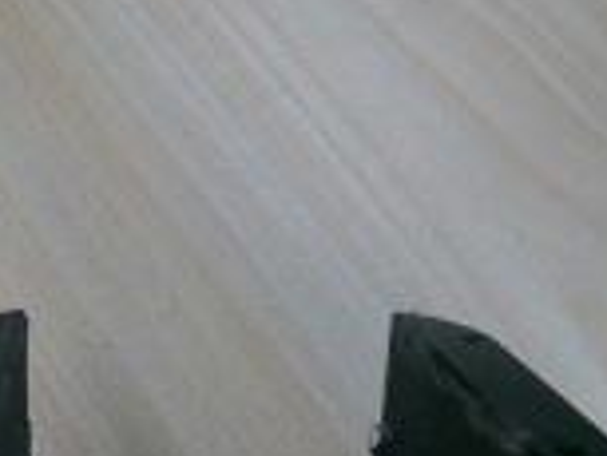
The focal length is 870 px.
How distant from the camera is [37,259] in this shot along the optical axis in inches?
6.26

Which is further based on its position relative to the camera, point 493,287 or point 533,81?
point 533,81

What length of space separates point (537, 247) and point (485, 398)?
0.330 ft

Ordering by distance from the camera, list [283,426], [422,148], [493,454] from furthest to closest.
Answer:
1. [422,148]
2. [283,426]
3. [493,454]

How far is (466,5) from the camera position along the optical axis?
0.201 m

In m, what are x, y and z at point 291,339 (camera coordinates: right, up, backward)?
(-0.003, -0.021, -0.161)

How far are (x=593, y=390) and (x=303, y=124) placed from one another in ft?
0.244

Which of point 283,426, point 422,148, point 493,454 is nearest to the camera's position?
point 493,454

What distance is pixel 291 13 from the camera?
0.193 meters

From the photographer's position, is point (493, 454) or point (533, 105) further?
point (533, 105)

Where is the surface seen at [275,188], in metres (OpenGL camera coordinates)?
(-0.006, 0.008, -0.174)

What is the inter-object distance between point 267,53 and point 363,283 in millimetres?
54

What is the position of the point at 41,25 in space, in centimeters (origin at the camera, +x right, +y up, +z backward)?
(-5.6, 4.3, -18.2)

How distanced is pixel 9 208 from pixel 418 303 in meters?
0.080

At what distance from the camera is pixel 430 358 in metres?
0.093

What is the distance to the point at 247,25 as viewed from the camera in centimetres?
19.0

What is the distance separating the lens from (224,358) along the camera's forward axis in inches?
6.19

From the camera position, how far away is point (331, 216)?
0.570 ft

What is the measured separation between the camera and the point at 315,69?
18.8 cm

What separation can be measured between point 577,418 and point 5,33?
14.5 centimetres

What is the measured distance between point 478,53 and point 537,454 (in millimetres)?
136

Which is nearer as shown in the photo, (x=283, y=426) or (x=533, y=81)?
(x=283, y=426)

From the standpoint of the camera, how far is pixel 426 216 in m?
0.177
